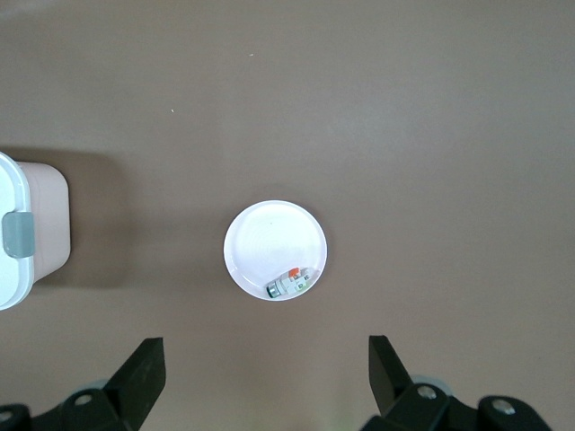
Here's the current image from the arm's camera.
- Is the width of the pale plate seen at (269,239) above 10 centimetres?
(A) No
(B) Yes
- (B) Yes
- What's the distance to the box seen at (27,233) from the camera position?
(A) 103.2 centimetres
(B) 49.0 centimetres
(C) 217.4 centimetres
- (B) 49.0 centimetres
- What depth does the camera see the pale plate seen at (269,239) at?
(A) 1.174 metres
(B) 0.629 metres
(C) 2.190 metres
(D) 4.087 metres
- (B) 0.629 metres
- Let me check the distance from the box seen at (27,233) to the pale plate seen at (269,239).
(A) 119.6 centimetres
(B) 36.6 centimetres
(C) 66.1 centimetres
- (B) 36.6 centimetres
